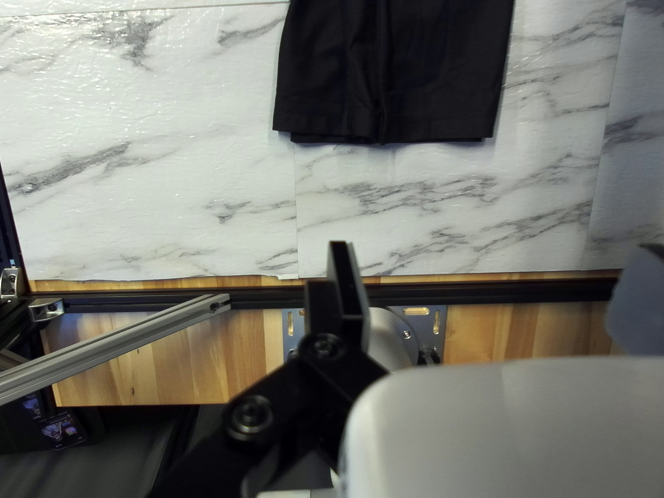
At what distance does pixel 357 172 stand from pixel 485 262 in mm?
173

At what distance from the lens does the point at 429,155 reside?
1.655ft

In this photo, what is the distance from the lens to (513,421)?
2.86 inches

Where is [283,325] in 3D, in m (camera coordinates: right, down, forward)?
(-0.057, 0.089, 0.561)

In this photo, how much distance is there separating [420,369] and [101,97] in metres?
0.481

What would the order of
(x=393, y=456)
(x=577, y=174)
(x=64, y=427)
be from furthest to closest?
(x=64, y=427)
(x=577, y=174)
(x=393, y=456)

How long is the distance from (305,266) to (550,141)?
0.277 meters

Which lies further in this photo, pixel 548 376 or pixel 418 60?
pixel 418 60

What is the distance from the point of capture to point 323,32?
1.473 feet

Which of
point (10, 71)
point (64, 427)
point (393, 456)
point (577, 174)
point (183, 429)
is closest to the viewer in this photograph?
point (393, 456)

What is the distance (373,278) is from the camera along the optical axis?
1.792ft

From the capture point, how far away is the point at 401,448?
0.069 meters

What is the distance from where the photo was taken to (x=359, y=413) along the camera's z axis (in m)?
0.076

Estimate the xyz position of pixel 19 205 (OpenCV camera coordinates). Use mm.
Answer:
(-334, -46, 489)

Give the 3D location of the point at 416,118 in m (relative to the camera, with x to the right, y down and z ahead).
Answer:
(0.081, -0.126, 0.484)

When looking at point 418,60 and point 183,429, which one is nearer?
point 418,60

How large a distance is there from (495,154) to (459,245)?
3.93 inches

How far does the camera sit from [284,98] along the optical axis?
462 mm

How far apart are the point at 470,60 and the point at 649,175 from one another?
22.5cm

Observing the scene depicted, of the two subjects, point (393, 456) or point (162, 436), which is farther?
point (162, 436)

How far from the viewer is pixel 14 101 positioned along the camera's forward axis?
0.455 metres

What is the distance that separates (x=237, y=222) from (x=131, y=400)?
0.273m

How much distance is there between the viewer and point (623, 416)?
7.4 cm
